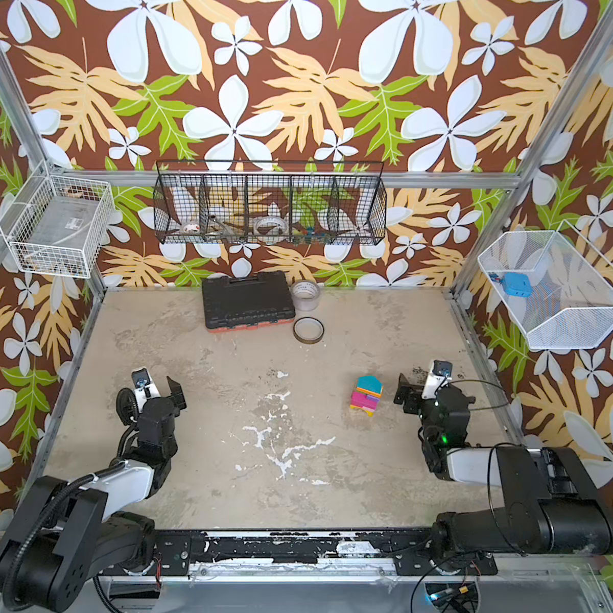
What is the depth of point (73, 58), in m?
0.76
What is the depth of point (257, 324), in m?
1.11
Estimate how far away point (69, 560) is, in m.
0.42
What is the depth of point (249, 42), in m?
0.74
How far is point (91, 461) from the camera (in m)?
0.88
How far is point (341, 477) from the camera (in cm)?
85.8
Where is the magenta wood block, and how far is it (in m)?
(357, 399), 0.917 m
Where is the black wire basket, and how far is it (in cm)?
(221, 202), 100.7 cm
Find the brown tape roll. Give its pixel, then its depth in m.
(305, 330), 1.117 m
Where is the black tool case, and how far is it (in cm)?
(231, 304), 113.4 cm
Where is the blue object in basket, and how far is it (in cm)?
(515, 284), 87.5 cm
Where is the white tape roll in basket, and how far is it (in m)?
(267, 224), 1.007 m
